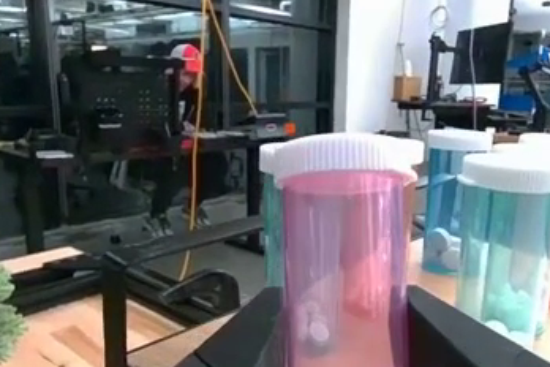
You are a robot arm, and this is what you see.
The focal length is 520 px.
In the left-right direction, how far is the pink bottle near x=343, y=353 from the fingers in cm? Reply in plain English.
Estimate: 0.3 centimetres to the left.
